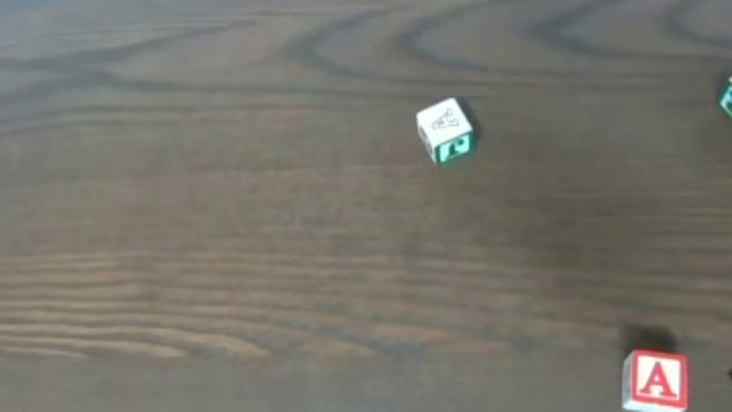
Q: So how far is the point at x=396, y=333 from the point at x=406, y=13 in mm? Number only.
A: 267
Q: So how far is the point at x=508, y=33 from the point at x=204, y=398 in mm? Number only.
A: 353
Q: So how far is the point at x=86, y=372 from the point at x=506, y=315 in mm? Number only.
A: 294
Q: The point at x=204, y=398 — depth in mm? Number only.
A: 441
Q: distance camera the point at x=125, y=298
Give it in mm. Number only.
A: 483
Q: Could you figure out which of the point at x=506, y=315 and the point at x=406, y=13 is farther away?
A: point at x=406, y=13
